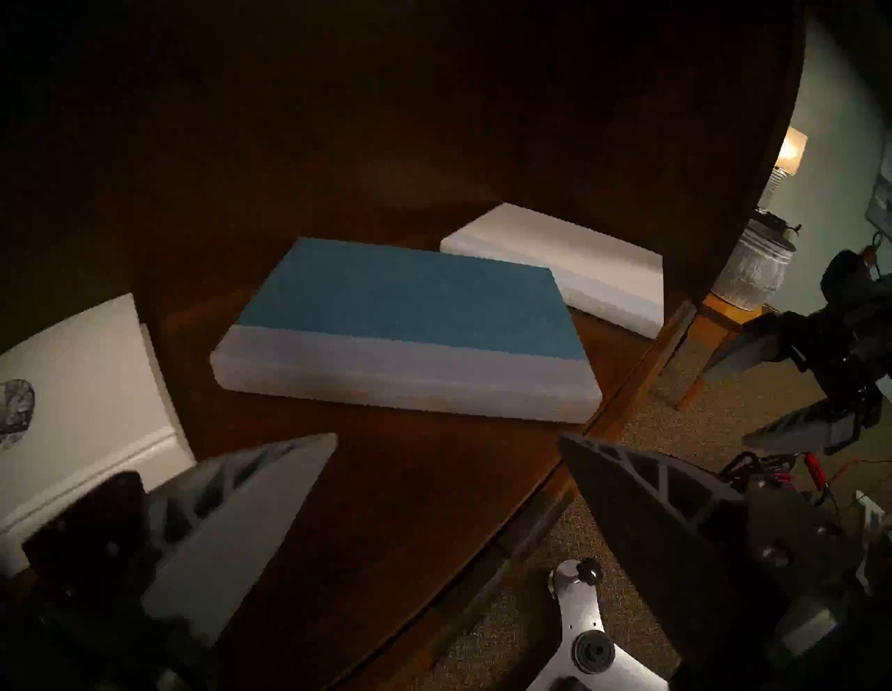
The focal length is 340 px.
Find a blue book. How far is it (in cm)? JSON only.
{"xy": [351, 322], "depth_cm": 22.8}
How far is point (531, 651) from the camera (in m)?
0.67
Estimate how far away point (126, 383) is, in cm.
16.3
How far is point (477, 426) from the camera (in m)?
0.21
